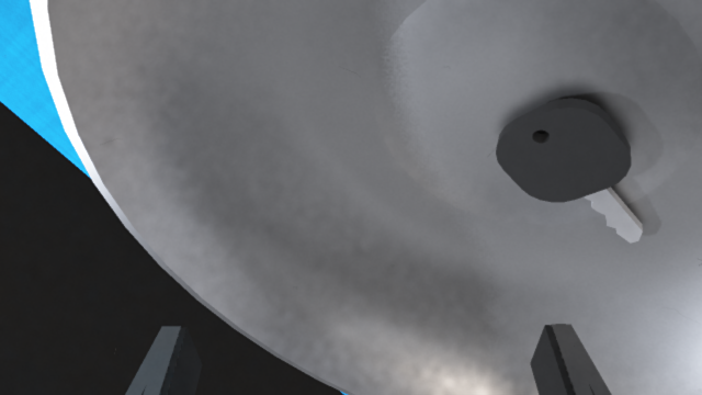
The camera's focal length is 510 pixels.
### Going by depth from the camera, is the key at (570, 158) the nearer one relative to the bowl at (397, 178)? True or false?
True

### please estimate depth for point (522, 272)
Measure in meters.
0.162

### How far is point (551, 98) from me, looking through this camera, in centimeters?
11.9

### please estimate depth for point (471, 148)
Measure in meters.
0.137

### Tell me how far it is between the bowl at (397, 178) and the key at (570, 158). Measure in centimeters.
5.0

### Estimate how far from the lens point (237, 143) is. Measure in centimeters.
14.3

